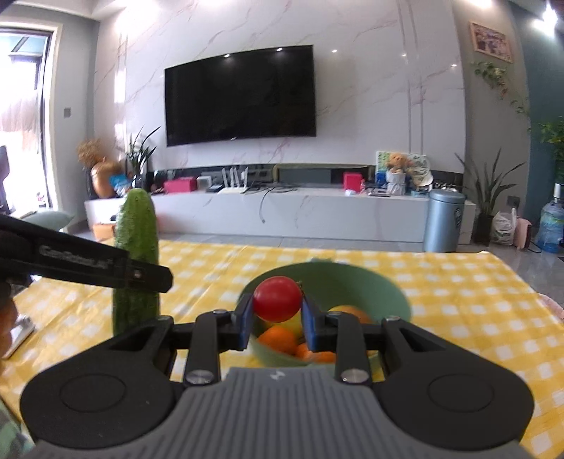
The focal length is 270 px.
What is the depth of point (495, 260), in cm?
48.3
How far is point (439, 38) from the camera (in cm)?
131.3
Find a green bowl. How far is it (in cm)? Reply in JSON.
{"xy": [331, 284], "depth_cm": 36.4}
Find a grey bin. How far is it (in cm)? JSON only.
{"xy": [445, 204], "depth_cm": 133.5}
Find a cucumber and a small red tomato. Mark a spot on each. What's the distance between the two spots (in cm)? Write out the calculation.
Cucumber: pixel (136, 227), depth ~ 16.9 cm
Small red tomato: pixel (277, 298), depth ~ 13.5 cm
Gap in the image plane ~ 10.8 cm
Depth gap = 16.9 - 13.5 = 3.4 cm
Straight-line distance = sqrt(gap in the image plane**2 + depth gap**2) = sqrt(10.8**2 + 3.4**2) = 11.3 cm
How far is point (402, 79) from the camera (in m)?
1.527
